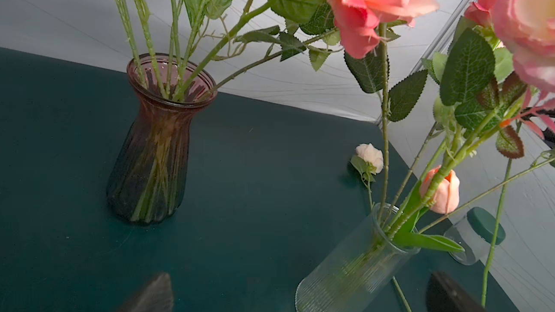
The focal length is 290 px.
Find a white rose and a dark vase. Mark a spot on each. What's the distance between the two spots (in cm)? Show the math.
White rose: pixel (372, 156), depth ≈ 78.2 cm
Dark vase: pixel (148, 177), depth ≈ 37.9 cm
Difference across the image ≈ 39.7 cm
Depth difference = 78.2 - 37.9 = 40.3 cm
Straight-line distance = sqrt(difference across the image^2 + depth difference^2) = sqrt(39.7^2 + 40.3^2) = 56.6 cm
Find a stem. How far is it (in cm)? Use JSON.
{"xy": [401, 294], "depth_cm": 53.3}
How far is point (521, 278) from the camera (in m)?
0.708
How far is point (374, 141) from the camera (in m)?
0.945
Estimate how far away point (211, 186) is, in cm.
51.8
